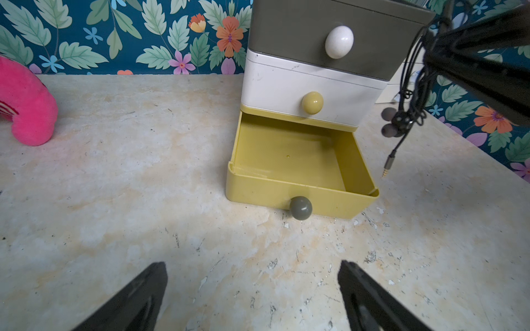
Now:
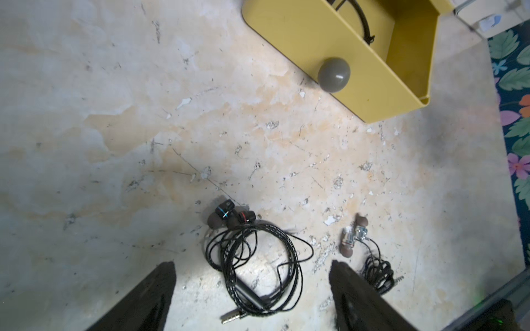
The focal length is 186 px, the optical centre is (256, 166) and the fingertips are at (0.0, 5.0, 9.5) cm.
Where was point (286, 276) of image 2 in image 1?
out of view
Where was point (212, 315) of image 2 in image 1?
out of view
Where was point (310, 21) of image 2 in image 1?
[268, 188]
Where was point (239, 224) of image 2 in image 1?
out of view
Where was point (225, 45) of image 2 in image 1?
[221, 222]
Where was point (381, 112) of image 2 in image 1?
[353, 210]
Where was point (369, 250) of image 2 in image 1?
out of view
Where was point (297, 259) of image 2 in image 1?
out of view
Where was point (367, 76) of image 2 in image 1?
[324, 198]
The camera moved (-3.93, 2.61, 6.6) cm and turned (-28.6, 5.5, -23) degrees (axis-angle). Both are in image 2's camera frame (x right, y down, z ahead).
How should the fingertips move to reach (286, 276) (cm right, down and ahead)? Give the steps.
In image 1: out of view, so can't triangulate
Estimated depth ≈ 16.9 cm
Right of the camera ≈ 2.8 cm
Down from the camera ≈ 9.4 cm
From the fingertips = (right, down, depth) - fingertips = (2.8, 9.4, 16.9) - (0.0, 5.0, 9.5) = (2.8, 4.4, 7.4) cm
Between the fingers? no
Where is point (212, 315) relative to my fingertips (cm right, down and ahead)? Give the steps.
In image 1: out of view, so can't triangulate
Estimated depth ≈ 14.0 cm
Right of the camera ≈ -3.3 cm
Down from the camera ≈ 10.6 cm
From the fingertips = (right, down, depth) - fingertips = (-3.3, 10.6, 14.0) - (0.0, 5.0, 9.5) = (-3.3, 5.6, 4.5) cm
Between the fingers? no
